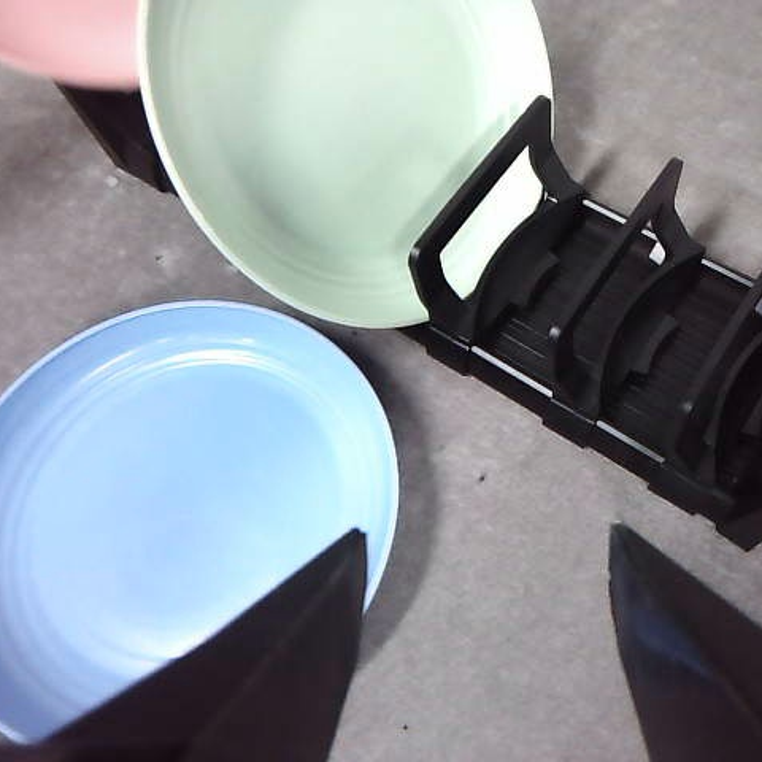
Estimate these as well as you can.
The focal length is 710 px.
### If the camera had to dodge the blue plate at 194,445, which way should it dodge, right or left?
right

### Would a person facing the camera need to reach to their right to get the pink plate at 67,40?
yes

